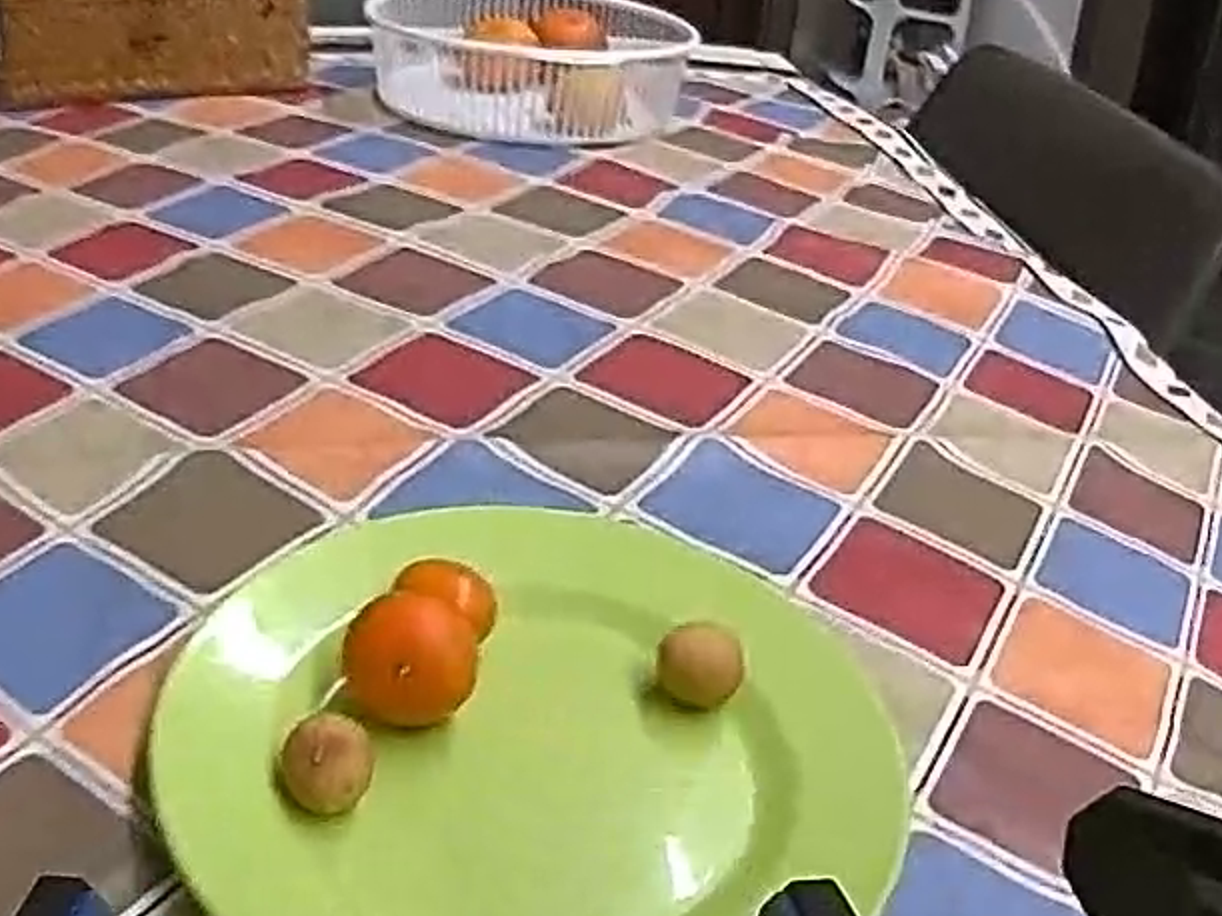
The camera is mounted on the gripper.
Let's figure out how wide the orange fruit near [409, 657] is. 0.040 m
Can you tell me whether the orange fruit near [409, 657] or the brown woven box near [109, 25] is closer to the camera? the orange fruit
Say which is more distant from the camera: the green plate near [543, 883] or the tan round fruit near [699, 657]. the tan round fruit
